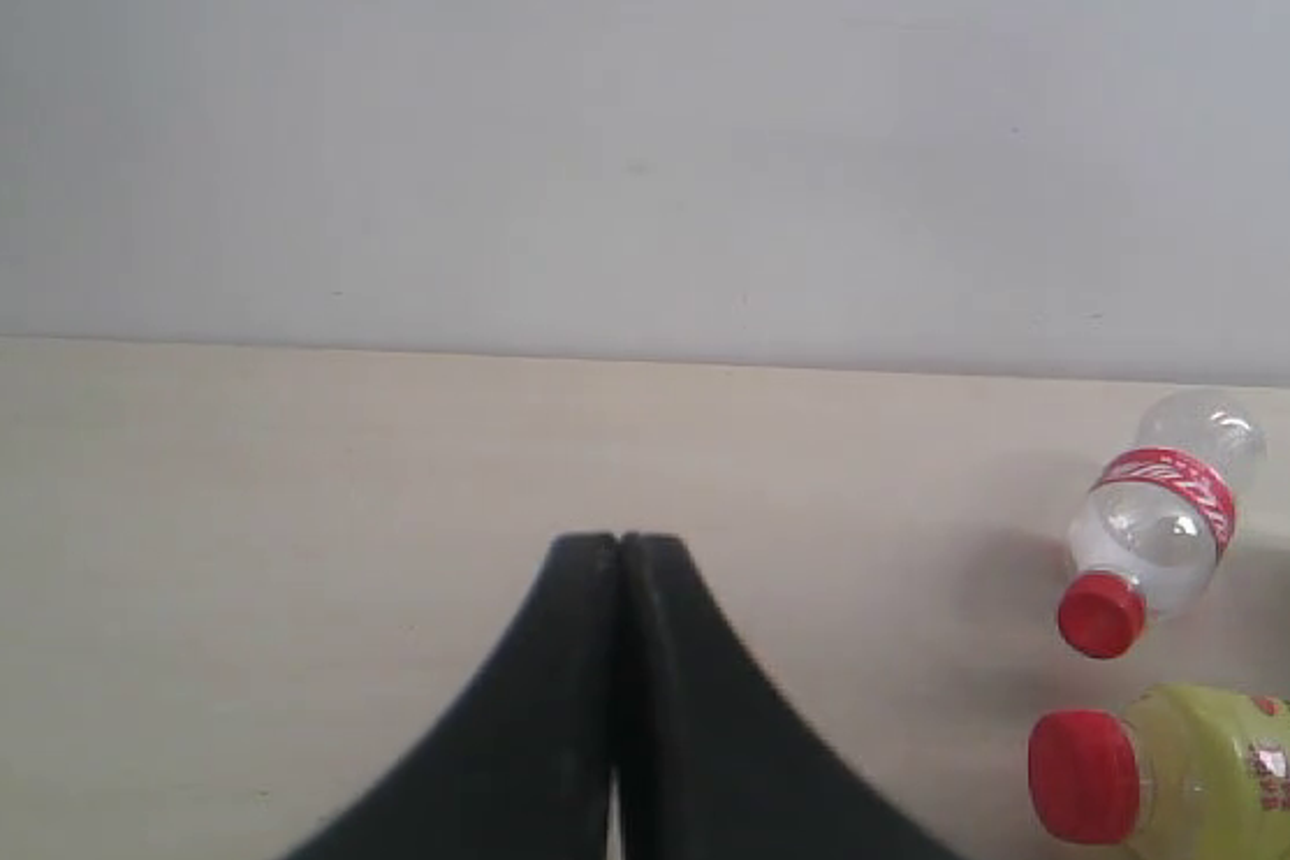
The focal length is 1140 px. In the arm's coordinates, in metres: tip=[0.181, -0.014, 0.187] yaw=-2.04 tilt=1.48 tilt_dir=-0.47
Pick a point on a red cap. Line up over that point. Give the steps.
Red cap: at (1085, 777)
Where the gripper would land: below the image
Offset right in the image ≈ 0.170 m
Offset up in the image ≈ 0.176 m
Image right, in the arm's axes = (cos(yaw), sin(yaw)) = (cos(-2.04), sin(-2.04)) = (-0.452, -0.892)
Image up, in the arm's axes = (-sin(yaw), cos(yaw)) = (0.892, -0.452)
Move = offset right · image right + offset up · image up = 0.170 · (-0.452, -0.892) + 0.176 · (0.892, -0.452) = (0.080, -0.231) m
Target = tip + move = (0.181, -0.014) + (0.080, -0.231) = (0.261, -0.245) m
Distance to move = √(0.080² + (-0.231)²) = 0.244 m
Already lined up (within 0.02 m)? 0.244 ≥ 0.02, so no
